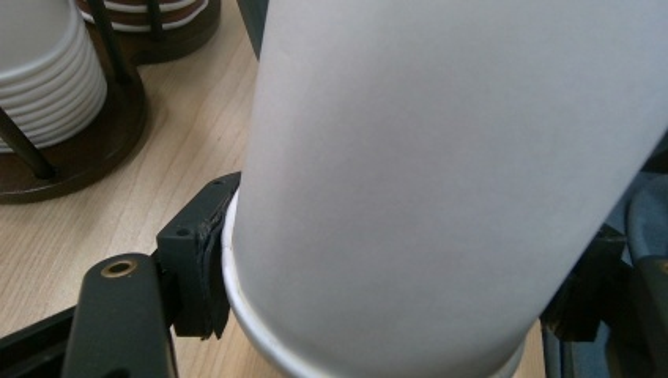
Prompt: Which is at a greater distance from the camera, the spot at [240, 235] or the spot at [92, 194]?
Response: spot at [92, 194]

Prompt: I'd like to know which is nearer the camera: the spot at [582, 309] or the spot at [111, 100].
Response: spot at [582, 309]

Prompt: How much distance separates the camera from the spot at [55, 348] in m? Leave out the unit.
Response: 0.061

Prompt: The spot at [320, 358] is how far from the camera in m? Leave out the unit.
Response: 0.069

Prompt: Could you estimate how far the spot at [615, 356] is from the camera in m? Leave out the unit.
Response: 0.065

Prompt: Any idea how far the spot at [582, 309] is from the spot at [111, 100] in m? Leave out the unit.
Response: 0.217

